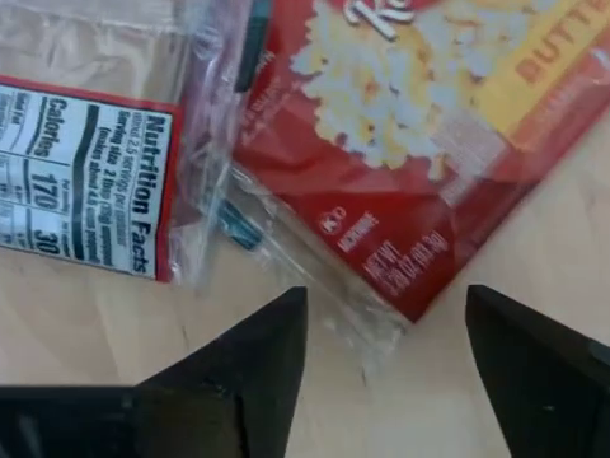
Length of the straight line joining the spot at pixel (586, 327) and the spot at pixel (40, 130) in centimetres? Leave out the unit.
15.4
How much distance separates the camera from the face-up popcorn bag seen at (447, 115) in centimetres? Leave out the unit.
9.5
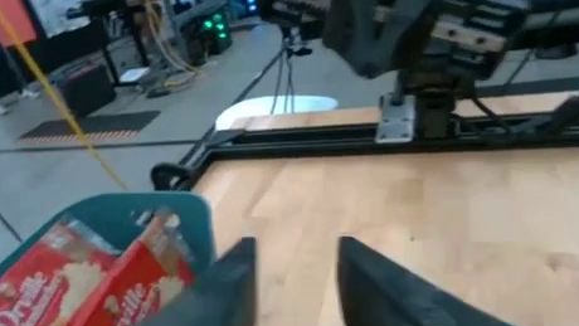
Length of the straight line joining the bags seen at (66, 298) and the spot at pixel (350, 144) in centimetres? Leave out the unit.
45.0
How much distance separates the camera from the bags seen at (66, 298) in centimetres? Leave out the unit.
32.2
